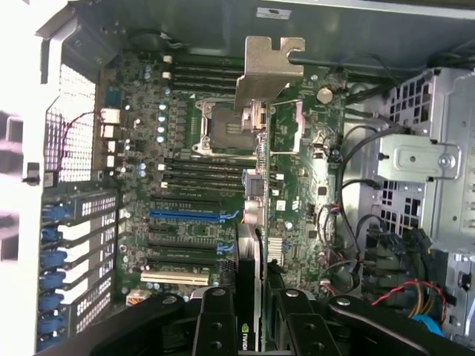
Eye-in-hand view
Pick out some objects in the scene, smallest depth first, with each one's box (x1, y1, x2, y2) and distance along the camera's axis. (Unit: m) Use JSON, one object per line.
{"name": "black power cable", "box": [127, 28, 184, 50], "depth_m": 0.323}
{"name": "black power cable", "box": [336, 126, 405, 260], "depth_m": 0.331}
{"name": "black power cable", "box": [332, 53, 401, 86], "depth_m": 0.363}
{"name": "green computer motherboard", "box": [102, 53, 346, 300], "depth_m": 0.377}
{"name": "black power cable", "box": [356, 214, 387, 240], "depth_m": 0.382}
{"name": "black power cable", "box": [347, 71, 393, 85], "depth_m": 0.386}
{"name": "black power cable", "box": [346, 82, 394, 105], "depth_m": 0.390}
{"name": "black power cable", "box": [346, 108, 397, 127], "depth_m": 0.393}
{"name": "black power cable", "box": [342, 179, 381, 190], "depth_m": 0.393}

